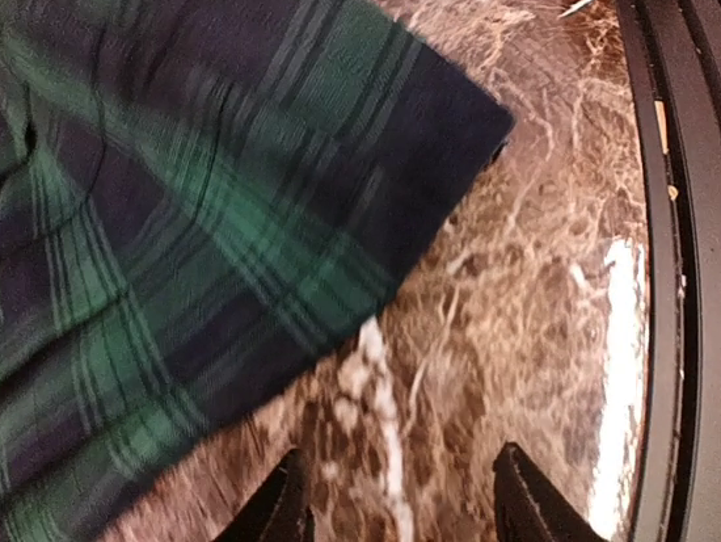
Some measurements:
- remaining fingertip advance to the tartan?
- 3.5 inches
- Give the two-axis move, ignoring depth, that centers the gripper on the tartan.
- left: 2.1 inches, up: 1.1 inches
